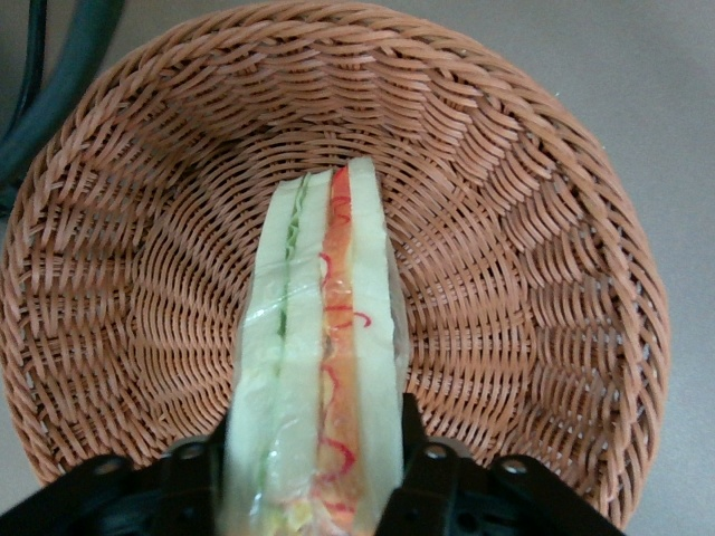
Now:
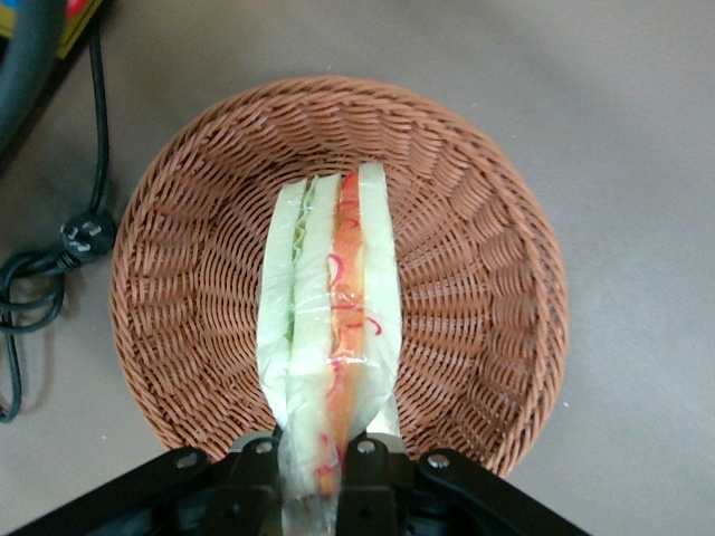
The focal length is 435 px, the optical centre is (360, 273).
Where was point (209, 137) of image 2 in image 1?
[175, 69]
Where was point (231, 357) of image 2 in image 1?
[167, 380]
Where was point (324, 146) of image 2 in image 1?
[340, 115]
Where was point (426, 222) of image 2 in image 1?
[464, 245]
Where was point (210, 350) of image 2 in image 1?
[140, 364]
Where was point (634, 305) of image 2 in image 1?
out of view
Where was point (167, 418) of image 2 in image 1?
[57, 456]
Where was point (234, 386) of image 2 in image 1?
[164, 419]
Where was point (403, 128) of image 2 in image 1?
[466, 105]
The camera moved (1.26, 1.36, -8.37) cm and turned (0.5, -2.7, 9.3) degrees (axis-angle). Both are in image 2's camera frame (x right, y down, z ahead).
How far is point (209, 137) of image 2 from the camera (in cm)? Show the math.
In image 1: (175, 69)
Lens distortion: small
With the camera's turn undone = (175, 69) rotated by (-0.5, 2.7, -9.3) degrees = (170, 108)
Shift in x = 170 - 209 = -39 px
Pixels from centre = 170 - 360 = -190 px
Depth = (focal length * move right - pixels from centre * move ahead) / shift = (435 * 1.26 - (-190) * (-8.37)) / (-39) = (548.1 - 1590.3) / (-39) = -1042.2 / (-39) = 26.7 cm
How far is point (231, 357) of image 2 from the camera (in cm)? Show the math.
In image 1: (167, 380)
Lens distortion: small
With the camera's turn undone = (167, 380) rotated by (-0.5, 2.7, -9.3) degrees = (210, 410)
Shift in y = 410 - 357 = 53 px
Pixels from centre = 410 - 273 = 137 px
Depth = (focal length * move down - pixels from centre * move ahead) / shift = (435 * 1.36 - 137 * (-8.37)) / 53 = (591.6 - (-1146.69)) / 53 = 1738.29 / 53 = 32.8 cm
